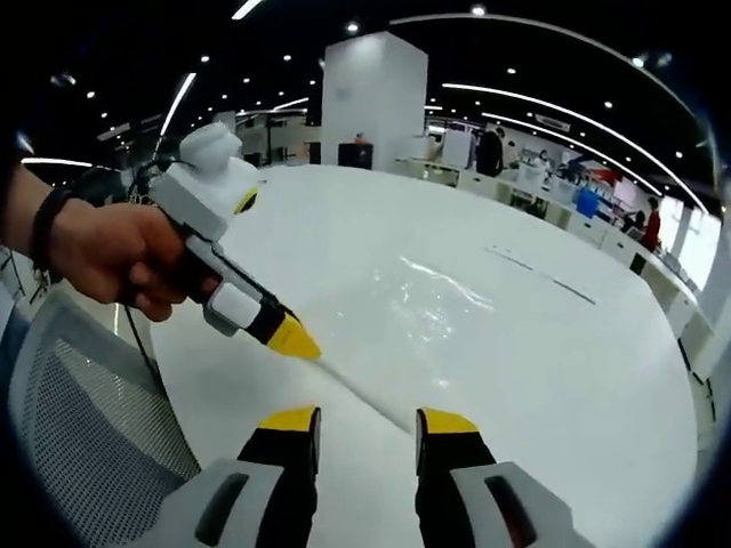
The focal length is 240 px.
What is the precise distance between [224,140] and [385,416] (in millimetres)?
235

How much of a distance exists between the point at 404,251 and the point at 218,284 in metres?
0.346

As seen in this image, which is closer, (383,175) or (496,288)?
(496,288)

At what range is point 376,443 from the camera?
15.9 centimetres

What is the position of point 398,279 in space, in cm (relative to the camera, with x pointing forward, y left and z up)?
(35.1, -4.7, 1.4)

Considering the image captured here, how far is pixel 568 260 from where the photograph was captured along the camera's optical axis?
1.596ft

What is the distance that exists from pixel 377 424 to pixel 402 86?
256.8 centimetres

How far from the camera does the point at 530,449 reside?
5.54 inches

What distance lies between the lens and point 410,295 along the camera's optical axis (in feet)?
1.055

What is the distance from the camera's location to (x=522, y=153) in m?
3.526

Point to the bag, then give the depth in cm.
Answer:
[440,307], 30.2 cm

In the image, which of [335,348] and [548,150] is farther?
[548,150]

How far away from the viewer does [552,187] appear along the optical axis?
1559 millimetres

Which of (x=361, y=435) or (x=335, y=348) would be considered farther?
(x=335, y=348)

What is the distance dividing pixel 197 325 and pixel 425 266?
0.348 metres

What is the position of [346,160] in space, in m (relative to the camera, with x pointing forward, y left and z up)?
(2.079, 0.183, 1.229)

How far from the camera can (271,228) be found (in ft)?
1.630

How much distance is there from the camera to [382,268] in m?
0.373

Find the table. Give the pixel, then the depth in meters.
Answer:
(548, 377), 0.205 meters
